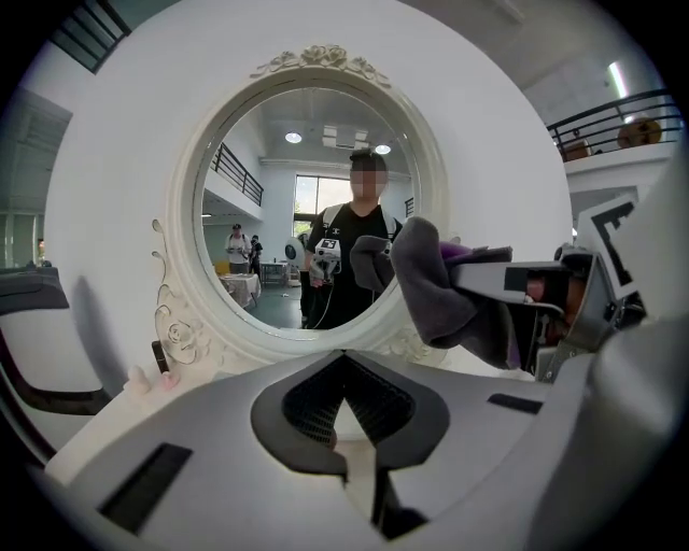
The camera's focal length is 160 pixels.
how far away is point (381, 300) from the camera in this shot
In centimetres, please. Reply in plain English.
Estimated at 31.1 centimeters.
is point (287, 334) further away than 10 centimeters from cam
Yes
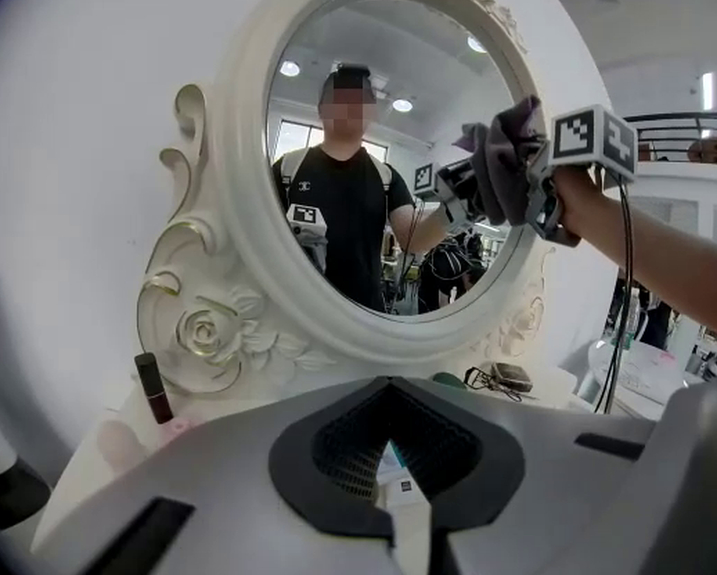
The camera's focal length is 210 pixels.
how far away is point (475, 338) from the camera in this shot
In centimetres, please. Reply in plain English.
Estimated at 28.2 centimeters.
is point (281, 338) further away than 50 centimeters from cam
No
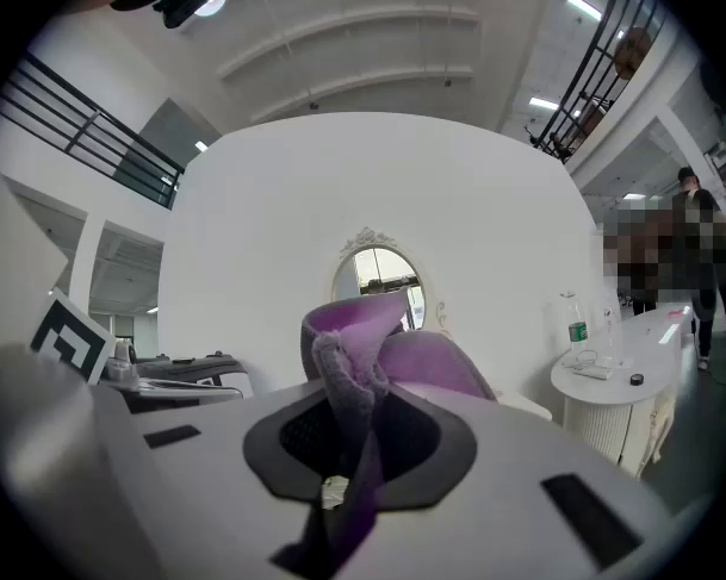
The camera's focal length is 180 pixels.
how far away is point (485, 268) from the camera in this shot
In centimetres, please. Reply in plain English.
Estimated at 78.6 centimeters.
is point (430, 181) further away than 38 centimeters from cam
Yes
